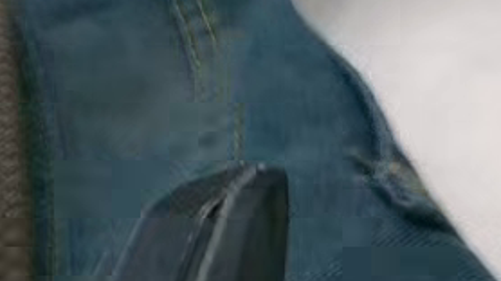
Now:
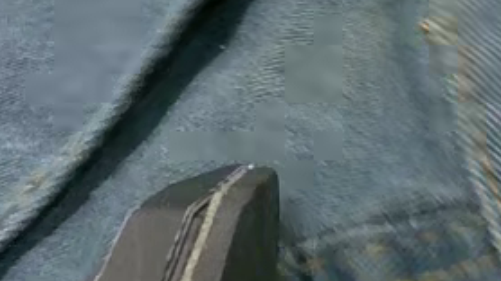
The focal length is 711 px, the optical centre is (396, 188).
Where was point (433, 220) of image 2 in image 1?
moved
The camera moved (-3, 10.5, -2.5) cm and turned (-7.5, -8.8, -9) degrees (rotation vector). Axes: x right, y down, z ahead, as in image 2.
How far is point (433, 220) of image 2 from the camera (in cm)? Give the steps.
In image 1: it moved, so can't triangulate
Depth ≈ 10.0 cm
